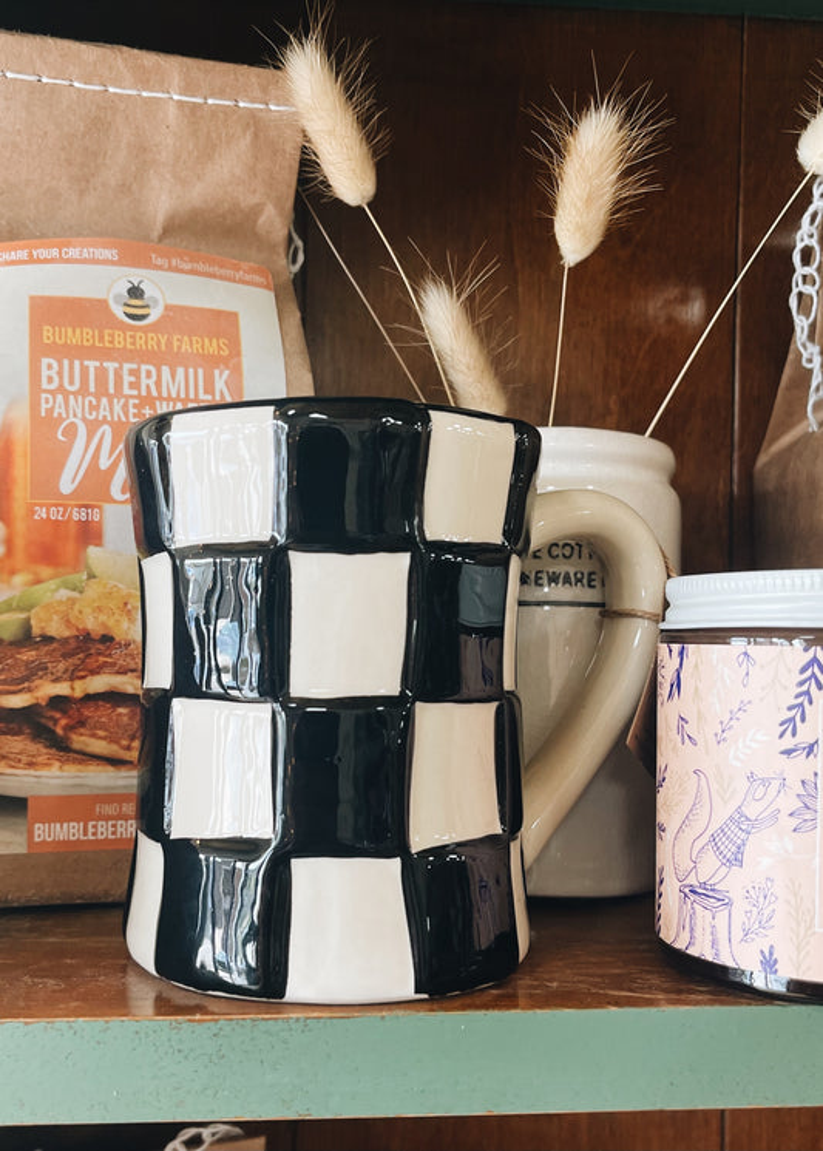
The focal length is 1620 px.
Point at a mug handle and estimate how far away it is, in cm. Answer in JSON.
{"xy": [607, 662], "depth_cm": 37.6}
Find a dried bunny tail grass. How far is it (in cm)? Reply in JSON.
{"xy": [335, 113], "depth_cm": 40.7}
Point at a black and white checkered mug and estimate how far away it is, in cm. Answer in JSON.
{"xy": [352, 696], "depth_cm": 31.9}
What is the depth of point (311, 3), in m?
0.478
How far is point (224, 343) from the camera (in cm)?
41.7
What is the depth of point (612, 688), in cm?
37.2
